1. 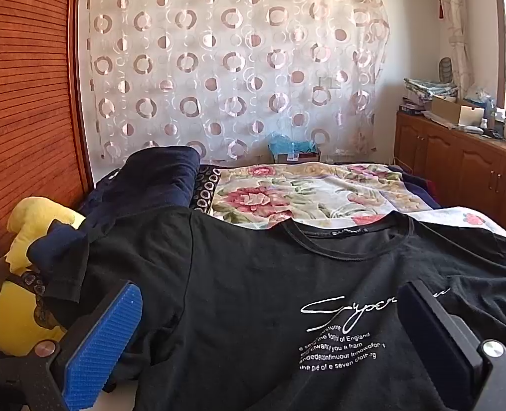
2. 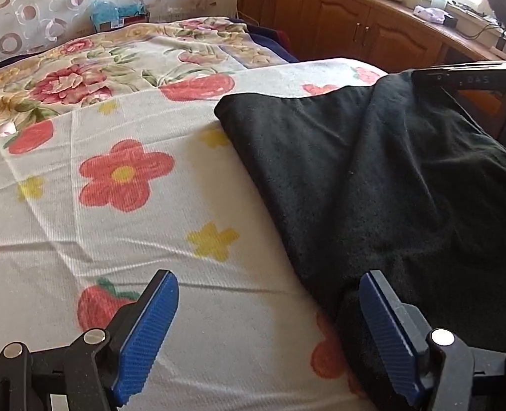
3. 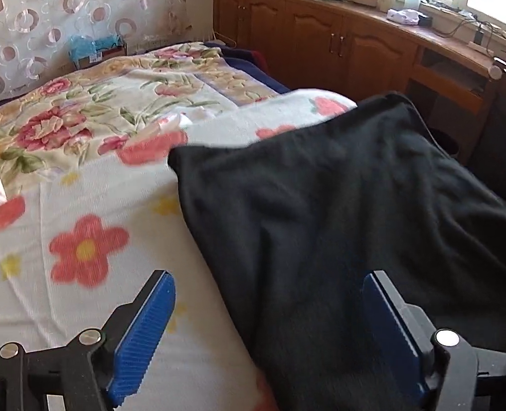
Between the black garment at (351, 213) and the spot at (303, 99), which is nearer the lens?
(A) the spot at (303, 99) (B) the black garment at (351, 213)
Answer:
B
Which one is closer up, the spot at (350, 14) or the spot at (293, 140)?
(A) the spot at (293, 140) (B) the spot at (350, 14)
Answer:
A
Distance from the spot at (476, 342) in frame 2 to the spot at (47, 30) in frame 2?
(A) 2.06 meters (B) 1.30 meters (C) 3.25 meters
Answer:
A
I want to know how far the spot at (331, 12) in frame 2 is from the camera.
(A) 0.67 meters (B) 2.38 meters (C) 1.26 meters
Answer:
C
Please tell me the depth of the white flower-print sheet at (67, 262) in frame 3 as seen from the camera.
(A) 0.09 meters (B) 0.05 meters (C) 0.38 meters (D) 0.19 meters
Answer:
D
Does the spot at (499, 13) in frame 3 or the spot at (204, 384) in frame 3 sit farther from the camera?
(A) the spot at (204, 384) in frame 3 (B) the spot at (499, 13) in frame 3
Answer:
B
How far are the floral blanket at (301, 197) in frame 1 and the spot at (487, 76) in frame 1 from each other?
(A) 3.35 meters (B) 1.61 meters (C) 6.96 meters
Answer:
B
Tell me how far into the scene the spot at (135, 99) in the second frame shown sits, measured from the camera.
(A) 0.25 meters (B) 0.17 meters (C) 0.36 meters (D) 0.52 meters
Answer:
A
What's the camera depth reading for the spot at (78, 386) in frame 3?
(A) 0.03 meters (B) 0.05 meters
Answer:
B
